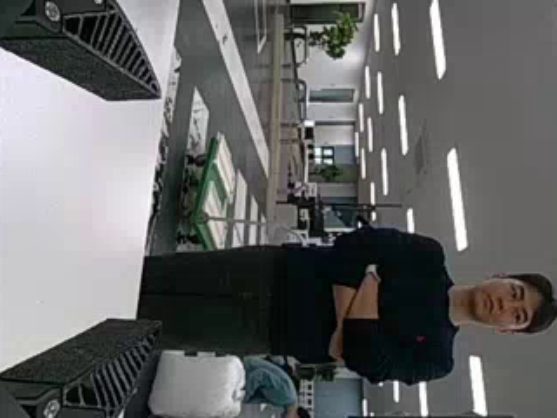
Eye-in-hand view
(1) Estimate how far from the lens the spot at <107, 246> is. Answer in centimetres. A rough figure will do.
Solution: About 55 cm
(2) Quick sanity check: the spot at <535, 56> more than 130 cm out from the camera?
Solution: Yes
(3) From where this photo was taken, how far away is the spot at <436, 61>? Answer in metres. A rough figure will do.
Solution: About 5.50 m
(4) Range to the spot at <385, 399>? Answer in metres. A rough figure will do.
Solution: About 8.58 m
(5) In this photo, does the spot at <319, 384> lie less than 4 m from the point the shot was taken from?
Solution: No
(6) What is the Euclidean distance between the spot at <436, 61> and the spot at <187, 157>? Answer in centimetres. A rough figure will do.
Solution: About 435 cm
